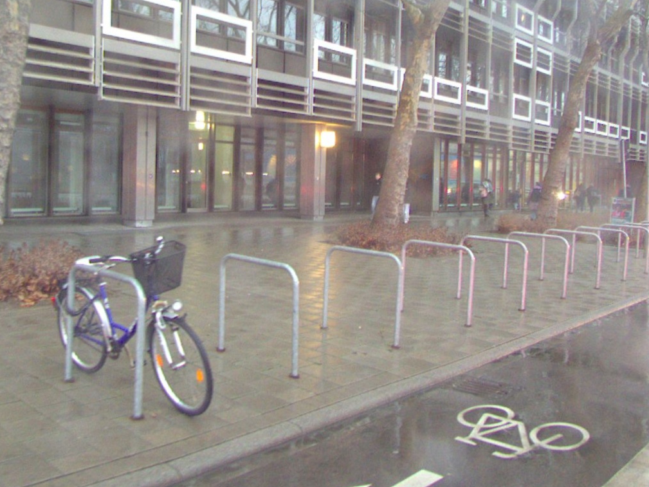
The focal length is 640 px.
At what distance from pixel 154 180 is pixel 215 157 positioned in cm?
257

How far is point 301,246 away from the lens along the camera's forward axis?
13505mm

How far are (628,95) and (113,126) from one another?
3550 centimetres

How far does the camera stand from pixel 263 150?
23389 mm

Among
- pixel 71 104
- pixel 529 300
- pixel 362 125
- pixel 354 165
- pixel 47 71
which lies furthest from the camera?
pixel 354 165

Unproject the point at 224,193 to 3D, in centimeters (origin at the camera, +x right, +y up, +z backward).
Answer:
(-363, 171, -2300)

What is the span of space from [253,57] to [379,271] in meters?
8.47

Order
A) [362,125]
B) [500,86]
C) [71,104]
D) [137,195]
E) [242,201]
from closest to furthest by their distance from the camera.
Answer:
[137,195] < [71,104] < [362,125] < [242,201] < [500,86]

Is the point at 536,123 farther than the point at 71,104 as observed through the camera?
Yes

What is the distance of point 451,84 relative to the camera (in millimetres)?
28434

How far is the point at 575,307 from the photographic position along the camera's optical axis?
30.1 feet

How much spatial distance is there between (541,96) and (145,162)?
77.2ft

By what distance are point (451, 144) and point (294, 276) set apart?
20370mm

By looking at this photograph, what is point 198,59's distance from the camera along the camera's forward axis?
15.2 metres

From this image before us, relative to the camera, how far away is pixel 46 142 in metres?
16.5

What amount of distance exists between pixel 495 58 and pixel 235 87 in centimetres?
1834

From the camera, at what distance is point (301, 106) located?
66.2 ft

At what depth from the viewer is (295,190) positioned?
90.0 ft

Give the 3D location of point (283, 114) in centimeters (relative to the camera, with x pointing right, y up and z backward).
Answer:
(-127, 383, -1953)

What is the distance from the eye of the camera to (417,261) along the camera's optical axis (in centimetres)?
1284

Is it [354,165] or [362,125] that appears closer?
[362,125]

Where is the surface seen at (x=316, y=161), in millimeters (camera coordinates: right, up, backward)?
(-308, 2685, -21752)

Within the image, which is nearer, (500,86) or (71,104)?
(71,104)
